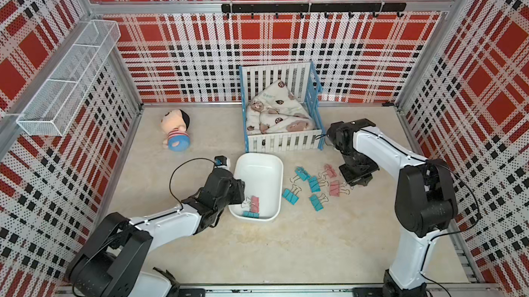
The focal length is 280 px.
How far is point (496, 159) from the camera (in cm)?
78.3
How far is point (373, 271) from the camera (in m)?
0.817
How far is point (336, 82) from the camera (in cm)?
122.1
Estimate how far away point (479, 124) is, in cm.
84.3
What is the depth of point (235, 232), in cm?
87.5
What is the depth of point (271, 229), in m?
0.881
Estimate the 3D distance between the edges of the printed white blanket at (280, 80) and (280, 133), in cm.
22.7
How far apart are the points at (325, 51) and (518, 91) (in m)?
0.592
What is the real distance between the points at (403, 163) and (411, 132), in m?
0.754
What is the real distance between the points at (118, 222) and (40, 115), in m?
0.408
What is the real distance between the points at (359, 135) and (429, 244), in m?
0.264
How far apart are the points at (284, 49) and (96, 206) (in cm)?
89.5
